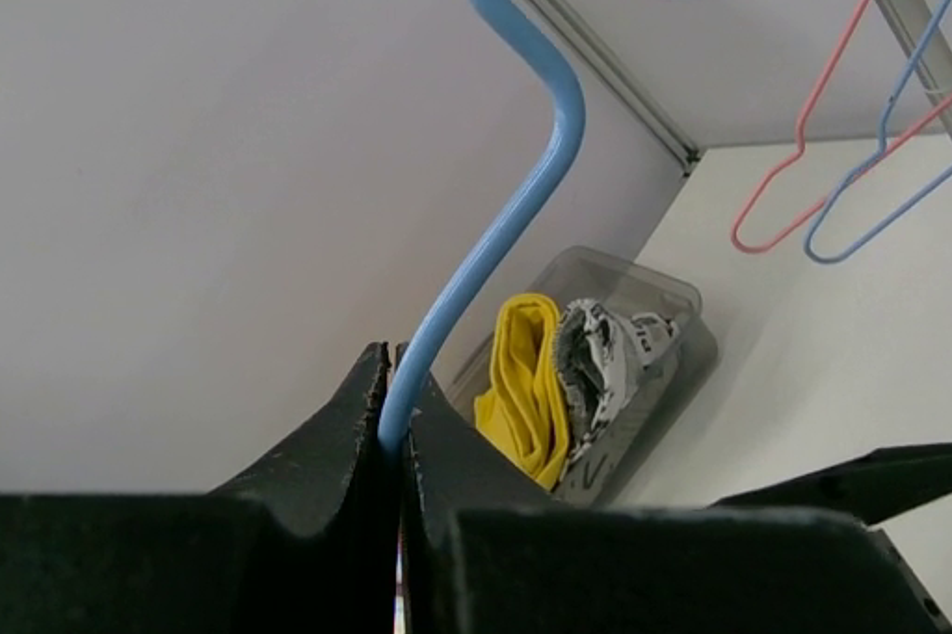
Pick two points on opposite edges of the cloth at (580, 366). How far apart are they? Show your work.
Physical size ~ 9.4 cm
Opposite edges: (554, 348), (628, 401)
Apparent size = sqrt((628 - 554)**2 + (401 - 348)**2) = 91 px
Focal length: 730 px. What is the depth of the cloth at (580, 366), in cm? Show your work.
Distance from the camera = focal length * physical size / apparent size = 730 * 9.4 / 91 = 75.4 cm
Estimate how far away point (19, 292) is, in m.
0.820
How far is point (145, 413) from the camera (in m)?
0.881
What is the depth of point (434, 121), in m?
0.989
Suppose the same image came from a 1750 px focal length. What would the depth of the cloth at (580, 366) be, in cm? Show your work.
Distance from the camera = focal length * physical size / apparent size = 1750 * 9.4 / 91 = 180.8 cm
